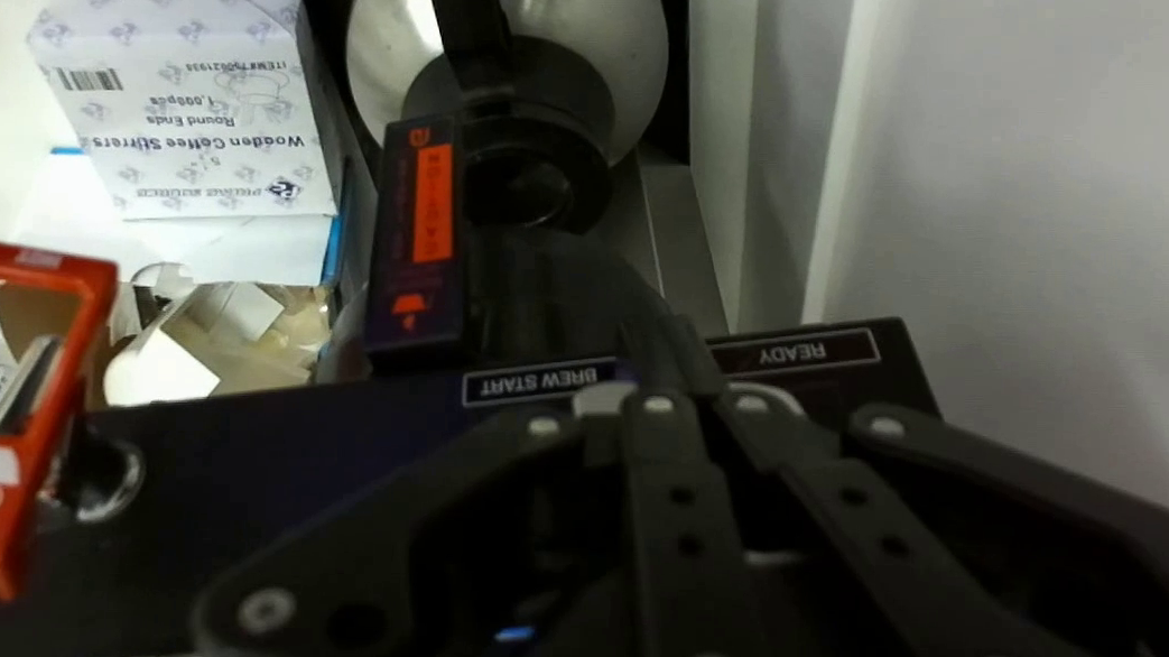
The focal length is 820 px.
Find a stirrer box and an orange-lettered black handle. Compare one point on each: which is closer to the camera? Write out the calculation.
Stirrer box: pixel (189, 111), depth: about 48.3 cm
Orange-lettered black handle: pixel (420, 233), depth: about 21.3 cm
Comparison: 21.3 < 48.3
Answer: orange-lettered black handle
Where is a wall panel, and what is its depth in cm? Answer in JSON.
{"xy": [1016, 99], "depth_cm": 26.1}
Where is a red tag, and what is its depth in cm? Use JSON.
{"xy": [12, 414], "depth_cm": 15.1}
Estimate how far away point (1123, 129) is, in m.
0.21
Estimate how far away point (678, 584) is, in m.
0.08
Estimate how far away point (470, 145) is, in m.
0.35
